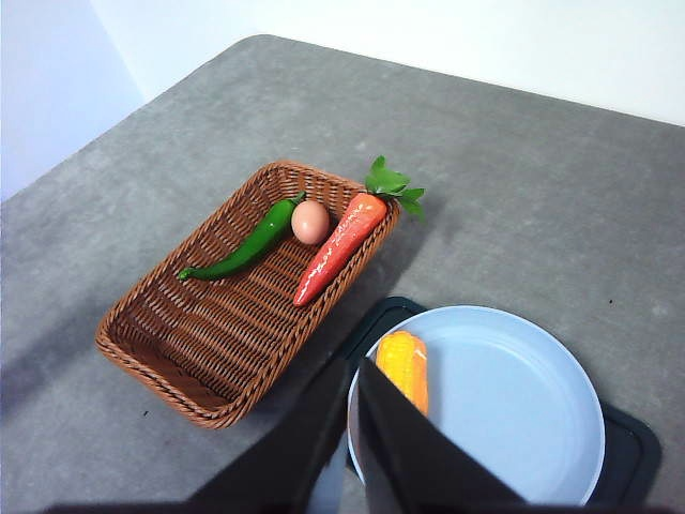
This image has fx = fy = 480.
How long would a straight line from point column 419, row 323 to the small pinkish ball at column 311, row 222 be?
[a] 17 centimeters
[b] 34 centimeters
Answer: a
The carrot at column 337, row 250 is how far from the camera?
[a] 48 centimeters
[b] 33 centimeters
[c] 70 centimeters
Answer: a
hey which is further back, the green pepper at column 244, row 250 or the corn at column 406, row 363
[a] the corn
[b] the green pepper
Answer: b
How long would a straight line from the green pepper at column 244, row 250 to point column 353, row 435 be?
[a] 13 centimeters
[b] 24 centimeters
Answer: b
What depth does the camera see the small pinkish ball at column 311, row 222 at?
[a] 255 centimeters
[b] 116 centimeters
[c] 24 centimeters
[d] 53 centimeters
Answer: d
Checking: how far is point column 419, row 323 from my camera right now?
[a] 45 centimeters
[b] 6 centimeters
[c] 11 centimeters
[d] 22 centimeters
Answer: a
